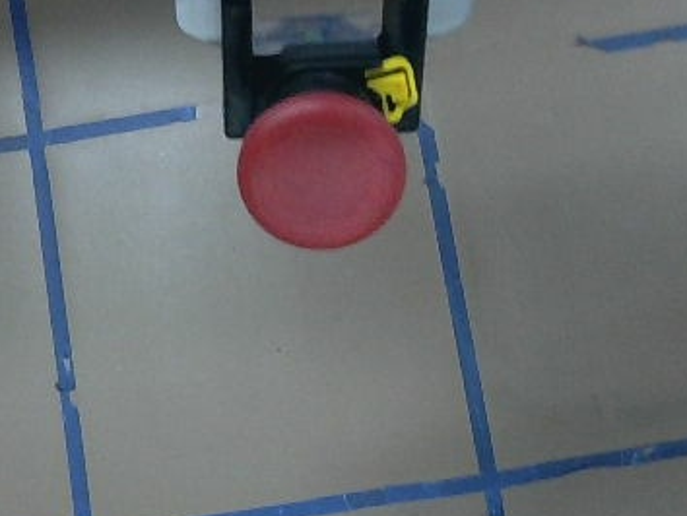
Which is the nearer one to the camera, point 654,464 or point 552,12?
point 654,464

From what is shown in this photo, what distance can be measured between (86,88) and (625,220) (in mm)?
339

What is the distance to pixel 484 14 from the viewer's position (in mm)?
568

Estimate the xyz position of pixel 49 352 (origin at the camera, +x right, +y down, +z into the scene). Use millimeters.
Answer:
(-178, 57, 536)

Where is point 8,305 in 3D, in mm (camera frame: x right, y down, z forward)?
(-204, 29, 540)

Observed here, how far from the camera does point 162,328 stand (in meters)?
0.54

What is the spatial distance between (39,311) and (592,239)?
0.34 meters

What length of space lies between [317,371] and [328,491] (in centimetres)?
7.0

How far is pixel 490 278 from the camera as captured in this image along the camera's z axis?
54.2 centimetres

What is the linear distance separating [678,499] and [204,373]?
283mm

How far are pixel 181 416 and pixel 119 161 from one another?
161 mm

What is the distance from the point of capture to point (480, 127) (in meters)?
0.56

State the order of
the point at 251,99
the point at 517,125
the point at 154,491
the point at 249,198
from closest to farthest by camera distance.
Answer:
the point at 249,198, the point at 251,99, the point at 154,491, the point at 517,125

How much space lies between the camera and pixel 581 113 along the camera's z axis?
55.8 centimetres

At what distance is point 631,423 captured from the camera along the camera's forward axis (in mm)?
528

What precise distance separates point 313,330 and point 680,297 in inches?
8.52

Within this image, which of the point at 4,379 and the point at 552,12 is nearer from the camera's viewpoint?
the point at 4,379

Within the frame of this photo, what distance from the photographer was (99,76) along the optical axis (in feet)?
1.85

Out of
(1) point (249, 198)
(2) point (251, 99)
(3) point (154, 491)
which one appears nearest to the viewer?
(1) point (249, 198)

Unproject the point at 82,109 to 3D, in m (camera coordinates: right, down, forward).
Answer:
(-0.163, -0.093, 0.560)

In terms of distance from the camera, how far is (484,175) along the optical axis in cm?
55.2

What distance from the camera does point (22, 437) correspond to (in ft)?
1.73

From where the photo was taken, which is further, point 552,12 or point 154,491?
point 552,12
